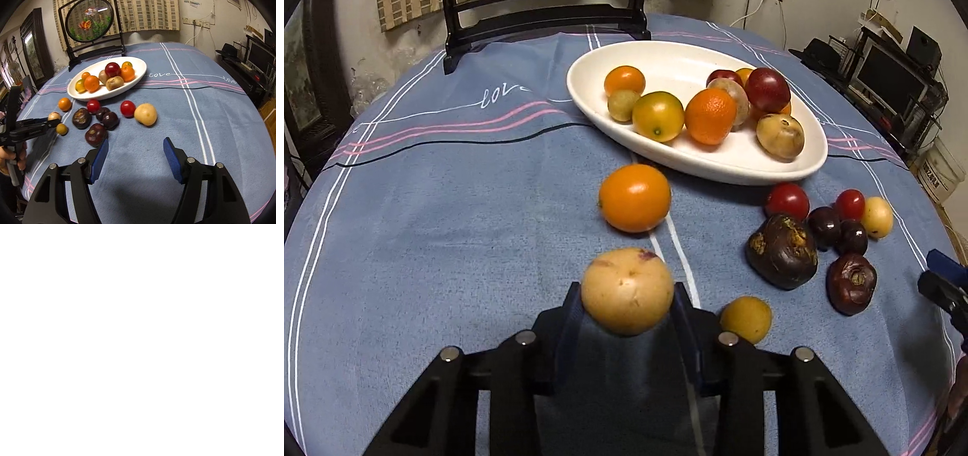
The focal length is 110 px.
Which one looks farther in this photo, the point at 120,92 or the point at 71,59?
the point at 71,59

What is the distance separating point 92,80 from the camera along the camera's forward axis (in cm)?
25.4

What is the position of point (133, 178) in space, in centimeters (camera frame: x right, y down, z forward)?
(-0.4, 9.0, 12.5)

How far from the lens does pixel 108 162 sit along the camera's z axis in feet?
0.475

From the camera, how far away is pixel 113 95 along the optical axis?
23.3 centimetres

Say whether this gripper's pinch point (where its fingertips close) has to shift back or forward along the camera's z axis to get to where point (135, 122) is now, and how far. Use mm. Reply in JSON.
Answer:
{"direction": "forward", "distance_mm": 65}

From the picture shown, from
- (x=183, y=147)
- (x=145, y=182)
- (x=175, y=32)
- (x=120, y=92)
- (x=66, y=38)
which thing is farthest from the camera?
(x=175, y=32)

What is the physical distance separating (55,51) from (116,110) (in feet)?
5.544

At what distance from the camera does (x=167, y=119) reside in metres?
0.187

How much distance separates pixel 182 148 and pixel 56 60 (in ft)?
6.134

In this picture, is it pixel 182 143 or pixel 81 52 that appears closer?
pixel 182 143

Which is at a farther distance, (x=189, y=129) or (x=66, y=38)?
(x=66, y=38)

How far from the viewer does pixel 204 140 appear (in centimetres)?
14.4

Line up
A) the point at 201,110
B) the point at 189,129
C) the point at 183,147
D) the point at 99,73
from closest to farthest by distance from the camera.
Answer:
1. the point at 183,147
2. the point at 189,129
3. the point at 201,110
4. the point at 99,73

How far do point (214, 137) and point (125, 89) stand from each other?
0.681 ft

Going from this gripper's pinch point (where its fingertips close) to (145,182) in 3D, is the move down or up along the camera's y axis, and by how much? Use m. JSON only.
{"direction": "down", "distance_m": 0.057}

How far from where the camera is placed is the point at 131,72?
269mm

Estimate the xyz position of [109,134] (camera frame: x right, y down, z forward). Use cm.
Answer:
(-4.8, 3.9, 18.2)

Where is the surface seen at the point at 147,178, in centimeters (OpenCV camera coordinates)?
(1.5, 8.9, 12.3)

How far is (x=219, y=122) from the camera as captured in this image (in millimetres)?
160

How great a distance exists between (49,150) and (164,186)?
238 millimetres

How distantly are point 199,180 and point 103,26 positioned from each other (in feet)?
2.152

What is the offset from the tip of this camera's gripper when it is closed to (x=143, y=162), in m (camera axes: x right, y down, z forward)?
(0.009, 0.036, 0.011)

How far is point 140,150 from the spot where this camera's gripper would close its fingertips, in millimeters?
33

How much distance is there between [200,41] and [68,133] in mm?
1377

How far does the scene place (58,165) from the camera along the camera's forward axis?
5.59 inches

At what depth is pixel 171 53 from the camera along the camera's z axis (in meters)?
0.411
